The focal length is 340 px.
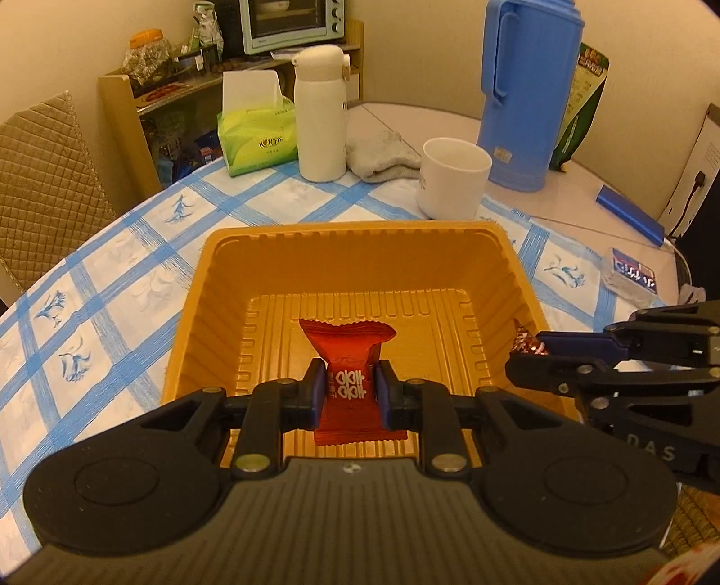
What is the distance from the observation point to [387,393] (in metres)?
0.105

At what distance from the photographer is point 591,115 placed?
1.352 ft

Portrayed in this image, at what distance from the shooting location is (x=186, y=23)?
825mm

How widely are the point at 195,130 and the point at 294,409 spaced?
1.355m

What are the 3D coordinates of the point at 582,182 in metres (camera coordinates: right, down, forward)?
(0.435, -0.194, 0.502)

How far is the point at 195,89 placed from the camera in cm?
73.0

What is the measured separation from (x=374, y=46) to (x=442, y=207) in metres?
1.068

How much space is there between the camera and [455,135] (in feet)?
1.923

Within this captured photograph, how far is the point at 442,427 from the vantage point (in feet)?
0.241

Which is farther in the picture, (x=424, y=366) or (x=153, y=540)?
(x=424, y=366)

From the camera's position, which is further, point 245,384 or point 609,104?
point 609,104

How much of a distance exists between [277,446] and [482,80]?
478 mm

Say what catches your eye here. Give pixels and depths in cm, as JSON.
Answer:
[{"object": "grey cloth", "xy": [383, 155], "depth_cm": 45.1}, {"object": "orange tray", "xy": [198, 288], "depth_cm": 24.5}, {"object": "green tissue pack", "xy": [257, 140], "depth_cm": 44.4}, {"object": "white bottle", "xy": [321, 113], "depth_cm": 38.2}, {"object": "white cup", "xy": [452, 178], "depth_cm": 34.0}, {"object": "red snack packet", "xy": [347, 360], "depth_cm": 14.4}]

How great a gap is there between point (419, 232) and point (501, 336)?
0.382ft

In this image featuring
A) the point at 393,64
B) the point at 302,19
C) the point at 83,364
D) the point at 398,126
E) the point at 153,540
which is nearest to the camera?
the point at 153,540

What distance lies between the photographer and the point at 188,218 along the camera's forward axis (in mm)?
409

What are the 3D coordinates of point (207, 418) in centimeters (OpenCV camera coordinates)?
(-3.7, 3.5, 7.6)

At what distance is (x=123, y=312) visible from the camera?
1.004ft
